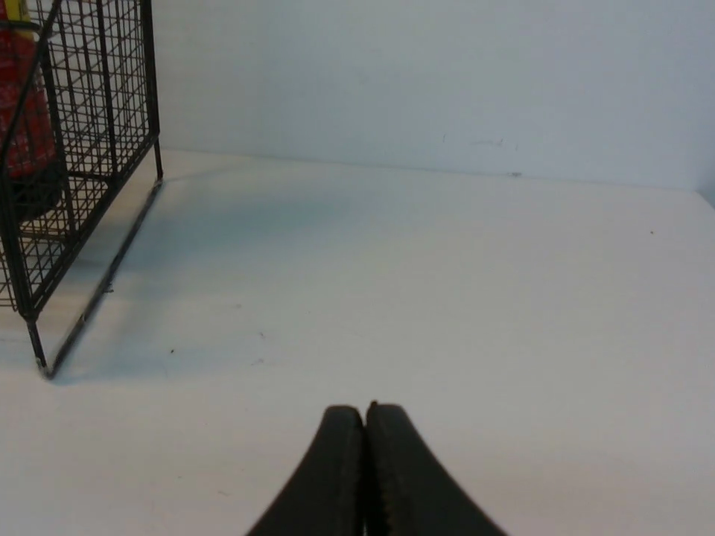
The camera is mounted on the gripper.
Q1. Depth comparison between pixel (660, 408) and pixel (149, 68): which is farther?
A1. pixel (149, 68)

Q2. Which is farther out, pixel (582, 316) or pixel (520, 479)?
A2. pixel (582, 316)

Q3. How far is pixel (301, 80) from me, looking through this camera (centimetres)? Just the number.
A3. 55.4

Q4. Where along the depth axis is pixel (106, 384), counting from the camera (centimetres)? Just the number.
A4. 33.2

